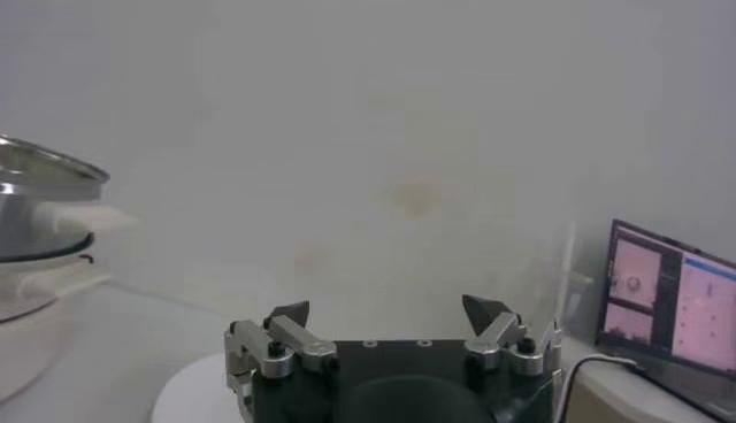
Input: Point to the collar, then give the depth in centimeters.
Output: I can't tell, because I don't see any collar.
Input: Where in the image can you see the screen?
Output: (674, 293)
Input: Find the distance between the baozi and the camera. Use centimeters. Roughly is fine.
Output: I don't see the baozi anywhere in the frame.
